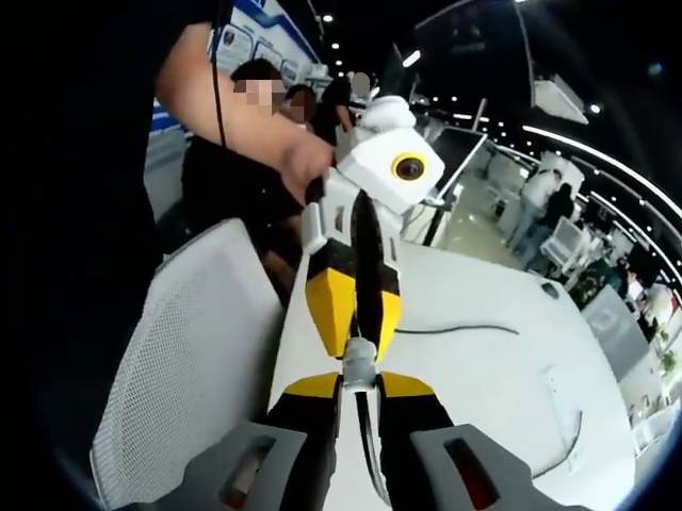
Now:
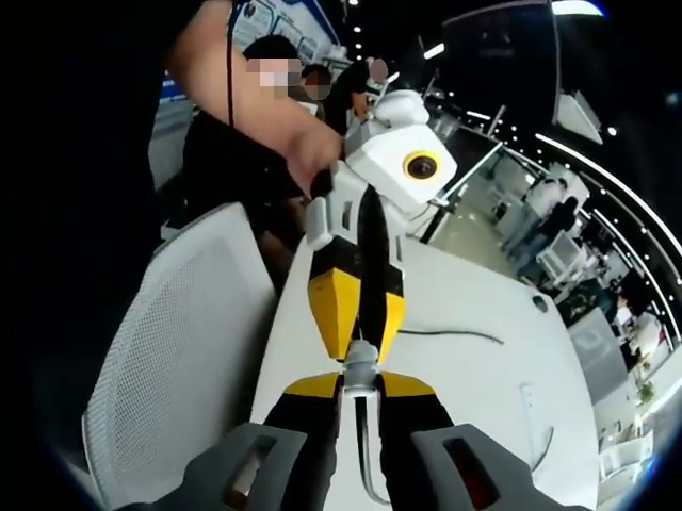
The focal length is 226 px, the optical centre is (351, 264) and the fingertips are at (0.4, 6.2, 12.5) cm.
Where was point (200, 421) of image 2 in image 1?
[214, 433]
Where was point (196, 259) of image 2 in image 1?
[199, 273]
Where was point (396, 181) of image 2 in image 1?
[387, 184]
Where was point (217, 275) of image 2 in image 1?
[222, 289]
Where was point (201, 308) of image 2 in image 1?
[208, 320]
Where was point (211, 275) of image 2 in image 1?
[215, 289]
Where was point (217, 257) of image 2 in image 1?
[220, 271]
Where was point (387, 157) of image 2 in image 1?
[376, 161]
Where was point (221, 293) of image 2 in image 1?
[226, 307]
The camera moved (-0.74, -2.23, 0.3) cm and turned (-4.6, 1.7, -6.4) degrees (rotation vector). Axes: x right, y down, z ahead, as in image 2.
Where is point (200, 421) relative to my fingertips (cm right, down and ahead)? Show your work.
In image 1: (214, 433)
Lens distortion: too large to triangulate
Depth by eye ~ 17.6 cm
Right of the camera ~ -18.1 cm
Down from the camera ~ 18.9 cm
Offset = (right, down, depth) - fingertips = (-18.1, 18.9, 17.6) - (0.4, 6.2, 12.5) = (-18.5, 12.7, 5.1) cm
Between the fingers? no
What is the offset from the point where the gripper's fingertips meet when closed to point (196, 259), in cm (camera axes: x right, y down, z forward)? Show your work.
In image 1: (199, 273)
Lens distortion: large, but it mostly cancels out here
Corrected for the turn = (199, 273) rotated by (4.6, -1.7, 6.4) degrees = (190, 237)
Disparity in y = 237 - 259 = -22 px
Pixels from centre = 237 - 264 = -27 px
Depth = (focal length * move down - pixels from centre * move ahead) / disparity = (226 * (-2.23) - (-27) * 0.3) / (-22) = (-503.98 - (-8.1)) / (-22) = -495.88 / (-22) = 22.5 cm
Right of the camera ~ -18.5 cm
Down from the camera ~ -0.6 cm
Offset = (right, down, depth) - fingertips = (-18.5, -0.6, 22.5) - (0.4, 6.2, 12.5) = (-18.9, -6.8, 10.0) cm
Between the fingers? no
